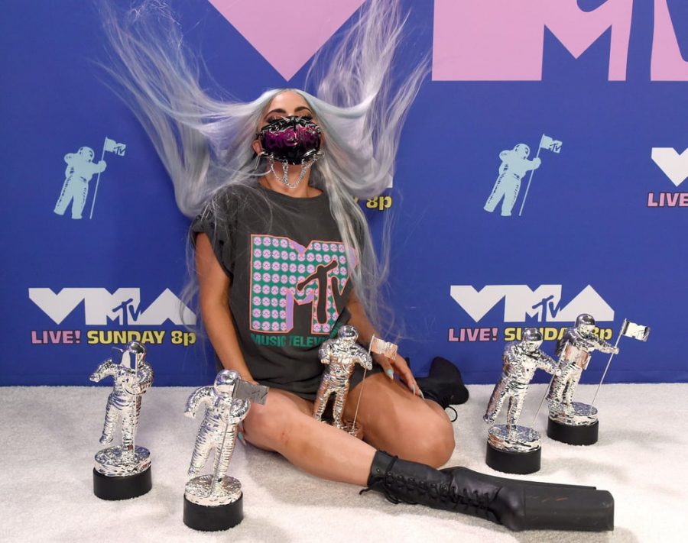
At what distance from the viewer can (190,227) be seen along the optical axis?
177cm

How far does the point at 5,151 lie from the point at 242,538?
1.20m

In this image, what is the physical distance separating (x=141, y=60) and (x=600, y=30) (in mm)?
1186

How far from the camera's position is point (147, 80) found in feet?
5.87

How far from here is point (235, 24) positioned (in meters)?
1.83

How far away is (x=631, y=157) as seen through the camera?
1.98m

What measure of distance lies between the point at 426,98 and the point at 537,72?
0.99 feet

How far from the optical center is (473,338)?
6.73 feet

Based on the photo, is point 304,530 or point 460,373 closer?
point 304,530

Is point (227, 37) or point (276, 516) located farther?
point (227, 37)

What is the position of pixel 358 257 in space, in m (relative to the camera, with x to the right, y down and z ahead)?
(0.04, -0.03, 1.82)

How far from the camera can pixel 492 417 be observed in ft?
5.61

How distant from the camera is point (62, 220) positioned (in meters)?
1.91

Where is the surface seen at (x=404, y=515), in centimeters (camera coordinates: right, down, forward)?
(12, 47, 138)

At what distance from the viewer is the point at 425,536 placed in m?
1.31

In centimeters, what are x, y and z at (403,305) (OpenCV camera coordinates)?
(17, 10, 202)

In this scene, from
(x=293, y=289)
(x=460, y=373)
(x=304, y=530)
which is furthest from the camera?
(x=460, y=373)

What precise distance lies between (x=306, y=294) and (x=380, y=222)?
1.17 feet

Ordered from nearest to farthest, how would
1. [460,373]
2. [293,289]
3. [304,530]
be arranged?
[304,530] → [293,289] → [460,373]

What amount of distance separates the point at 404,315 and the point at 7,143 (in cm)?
114

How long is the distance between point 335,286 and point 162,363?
580 mm

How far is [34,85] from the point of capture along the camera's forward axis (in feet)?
6.02
